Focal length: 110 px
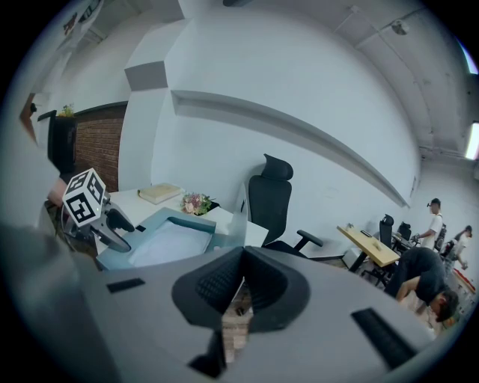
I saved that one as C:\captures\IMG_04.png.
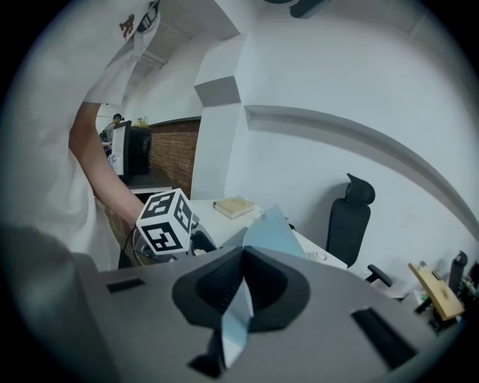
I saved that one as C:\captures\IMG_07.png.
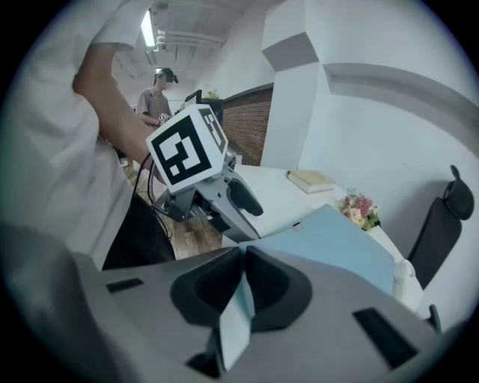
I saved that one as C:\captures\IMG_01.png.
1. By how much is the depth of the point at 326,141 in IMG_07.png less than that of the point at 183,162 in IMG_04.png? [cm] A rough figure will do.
21 centimetres
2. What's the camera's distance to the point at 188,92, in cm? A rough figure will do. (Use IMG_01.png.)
roughly 281 centimetres
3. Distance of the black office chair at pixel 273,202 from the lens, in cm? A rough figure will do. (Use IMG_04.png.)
roughly 85 centimetres
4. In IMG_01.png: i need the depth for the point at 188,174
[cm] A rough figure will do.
roughly 10 centimetres
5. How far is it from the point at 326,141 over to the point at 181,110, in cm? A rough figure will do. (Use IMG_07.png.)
roughly 150 centimetres
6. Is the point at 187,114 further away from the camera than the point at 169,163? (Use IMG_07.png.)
no
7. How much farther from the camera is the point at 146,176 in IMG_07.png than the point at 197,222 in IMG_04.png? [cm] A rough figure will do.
52 centimetres
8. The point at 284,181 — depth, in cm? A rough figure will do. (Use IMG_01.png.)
roughly 50 centimetres
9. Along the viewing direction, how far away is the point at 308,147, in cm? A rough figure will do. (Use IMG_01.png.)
roughly 66 centimetres
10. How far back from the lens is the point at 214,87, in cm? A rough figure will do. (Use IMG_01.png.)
roughly 179 centimetres
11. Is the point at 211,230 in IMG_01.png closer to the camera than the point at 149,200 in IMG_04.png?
no
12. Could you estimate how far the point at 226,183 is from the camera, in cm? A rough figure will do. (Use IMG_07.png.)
roughly 88 centimetres
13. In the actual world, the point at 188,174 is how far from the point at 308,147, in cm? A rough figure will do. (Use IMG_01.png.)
roughly 79 centimetres
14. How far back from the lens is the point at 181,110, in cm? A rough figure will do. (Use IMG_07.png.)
roughly 106 centimetres
